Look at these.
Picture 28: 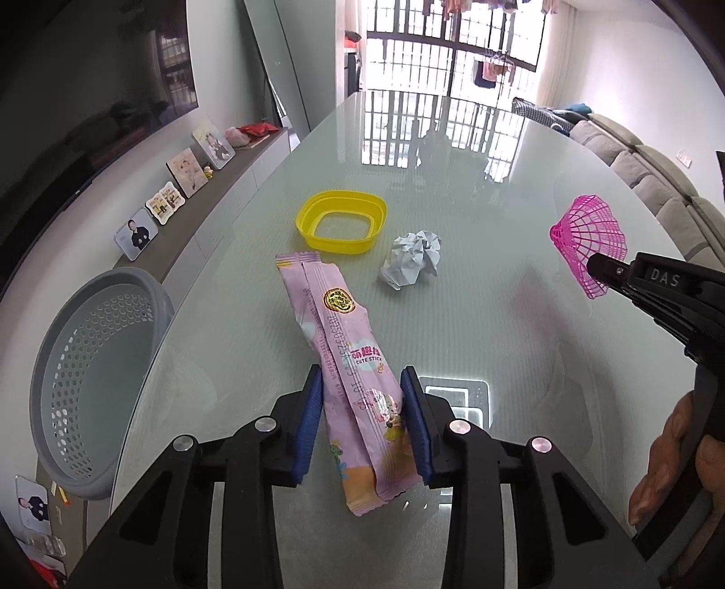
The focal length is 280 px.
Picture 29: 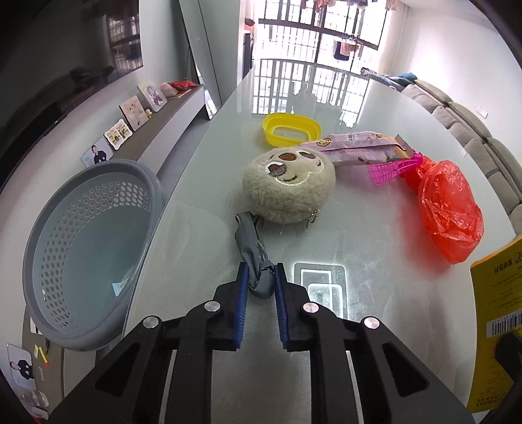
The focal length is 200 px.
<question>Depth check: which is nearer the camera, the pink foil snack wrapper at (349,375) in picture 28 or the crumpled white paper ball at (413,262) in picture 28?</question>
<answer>It looks like the pink foil snack wrapper is nearer.</answer>
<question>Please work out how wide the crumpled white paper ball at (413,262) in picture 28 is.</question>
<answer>I'd estimate 0.05 metres.</answer>
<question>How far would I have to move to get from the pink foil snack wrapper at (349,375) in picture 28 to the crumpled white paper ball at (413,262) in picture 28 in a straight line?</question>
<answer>roughly 0.10 metres</answer>
